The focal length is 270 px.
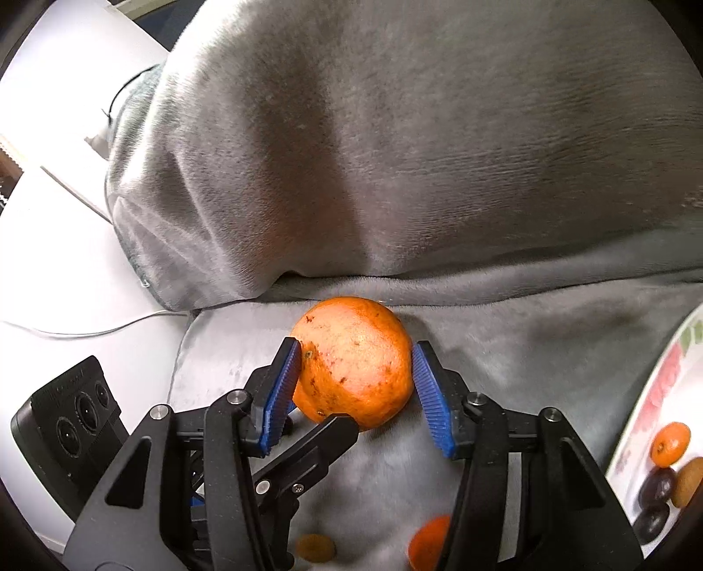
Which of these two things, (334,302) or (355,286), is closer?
(334,302)

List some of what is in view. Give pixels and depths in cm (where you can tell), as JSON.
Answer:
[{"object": "white cable", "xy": [88, 335]}, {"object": "big cushion", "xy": [396, 154], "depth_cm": 9.4}, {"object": "kiwi", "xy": [690, 480]}, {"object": "flowered plate", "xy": [659, 382]}, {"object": "blanket", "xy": [556, 351], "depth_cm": 11.0}]

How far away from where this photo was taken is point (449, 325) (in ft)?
0.509

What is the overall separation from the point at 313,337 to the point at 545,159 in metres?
0.121

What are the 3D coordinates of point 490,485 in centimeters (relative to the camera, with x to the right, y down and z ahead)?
(3.0, 4.5, 4.0)

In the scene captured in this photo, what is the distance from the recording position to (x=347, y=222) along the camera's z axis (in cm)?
14.0

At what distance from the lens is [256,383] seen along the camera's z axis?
0.086 metres

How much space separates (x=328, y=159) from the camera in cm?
10.0

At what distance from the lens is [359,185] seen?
11.4 cm

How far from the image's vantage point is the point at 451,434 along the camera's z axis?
6.1 centimetres

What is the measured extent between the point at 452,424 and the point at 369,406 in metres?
0.054

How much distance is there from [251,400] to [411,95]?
0.106m

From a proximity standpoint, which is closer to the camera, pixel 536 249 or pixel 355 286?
pixel 536 249

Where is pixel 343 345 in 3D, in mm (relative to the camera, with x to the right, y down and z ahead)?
(-5, 31, 121)

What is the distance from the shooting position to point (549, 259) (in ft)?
0.387

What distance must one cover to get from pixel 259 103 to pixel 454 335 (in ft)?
0.498

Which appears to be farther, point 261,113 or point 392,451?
point 392,451

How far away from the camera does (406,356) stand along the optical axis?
120 mm
